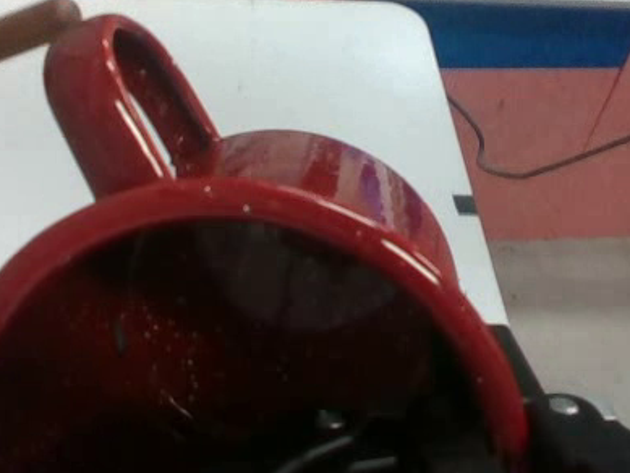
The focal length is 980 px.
Prompt: Now find how far the white tabletop near (303,72) is from pixel (577,376). Report lengths in millimetres.
Response: about 722 millimetres

Prompt: Depth to pixel (20,15), please. Report lengths in millimetres.
Response: about 232 millimetres

Prompt: Of the white tabletop near (303,72) and pixel (496,12), which is a longer way from the camera?
Response: pixel (496,12)

Prompt: How far apart, point to point, are pixel (468,80) and pixel (20,15) (millimetres)?
Response: about 933 millimetres

Prompt: depth from camera for pixel (577,376)
Report lengths in millimetres.
Response: about 1251 millimetres

Prompt: Looking at this photo, would you say pixel (519,190) is nearer to the camera than pixel (62,4)?
Response: no

Prompt: How much distance separates the camera from pixel (468,80) (millimetres)?
Response: about 1122 millimetres

